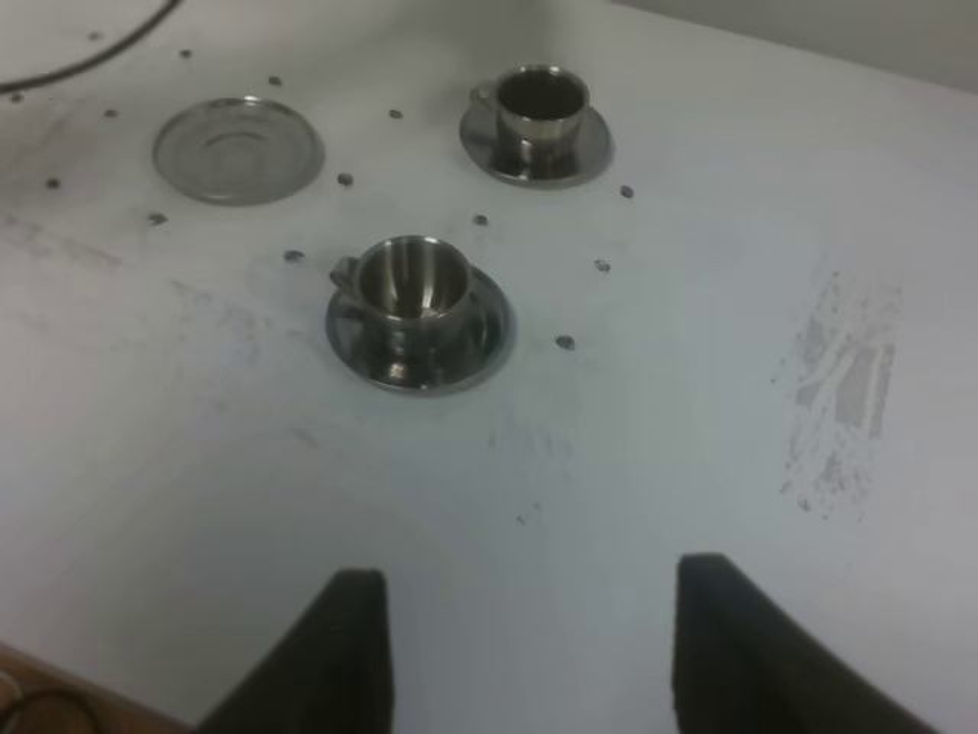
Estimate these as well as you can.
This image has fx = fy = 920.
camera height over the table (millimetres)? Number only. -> 356
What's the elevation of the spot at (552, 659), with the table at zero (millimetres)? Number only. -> 0
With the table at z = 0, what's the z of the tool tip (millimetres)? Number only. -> 245
